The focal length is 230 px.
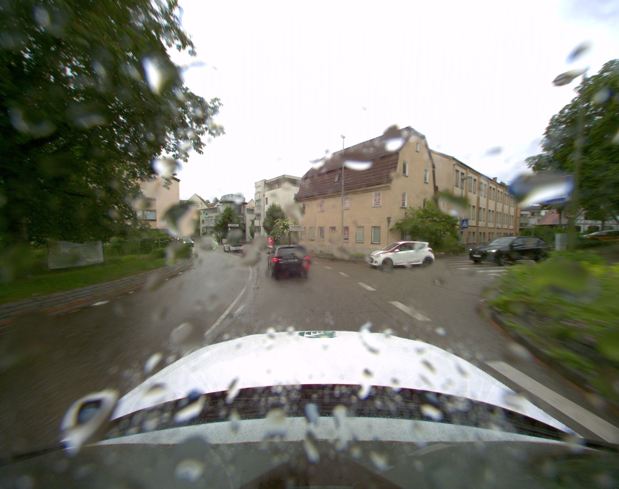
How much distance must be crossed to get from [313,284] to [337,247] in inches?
600

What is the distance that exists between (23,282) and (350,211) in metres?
20.2

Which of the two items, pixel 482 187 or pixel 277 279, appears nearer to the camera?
pixel 277 279

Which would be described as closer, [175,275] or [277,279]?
[277,279]

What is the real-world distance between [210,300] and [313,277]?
14.7 feet

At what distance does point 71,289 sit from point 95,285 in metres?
0.69

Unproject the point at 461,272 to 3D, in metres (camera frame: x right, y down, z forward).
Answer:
(6.91, 1.36, 10.81)

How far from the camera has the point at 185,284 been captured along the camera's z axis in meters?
9.70

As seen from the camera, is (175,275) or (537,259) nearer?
(537,259)

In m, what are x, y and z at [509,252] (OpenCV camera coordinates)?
(11.19, 0.53, 13.25)

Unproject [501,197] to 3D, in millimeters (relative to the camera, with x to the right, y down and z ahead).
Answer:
(33257, -8038, 41118)

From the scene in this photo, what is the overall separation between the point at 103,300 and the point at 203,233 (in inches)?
3136

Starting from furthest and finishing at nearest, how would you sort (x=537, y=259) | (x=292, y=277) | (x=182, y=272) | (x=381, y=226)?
(x=381, y=226) → (x=182, y=272) → (x=292, y=277) → (x=537, y=259)

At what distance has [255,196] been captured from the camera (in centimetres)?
5299

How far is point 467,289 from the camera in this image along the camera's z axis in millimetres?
7153

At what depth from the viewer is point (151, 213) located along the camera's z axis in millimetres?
30628

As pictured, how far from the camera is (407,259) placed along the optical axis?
13198 millimetres

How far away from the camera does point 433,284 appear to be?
8.22 meters

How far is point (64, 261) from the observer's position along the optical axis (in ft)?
49.7

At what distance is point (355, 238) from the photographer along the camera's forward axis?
2201cm

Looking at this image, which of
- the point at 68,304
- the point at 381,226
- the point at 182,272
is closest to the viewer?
the point at 68,304

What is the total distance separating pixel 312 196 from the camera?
26.5m

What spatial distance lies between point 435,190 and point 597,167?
10.9 metres
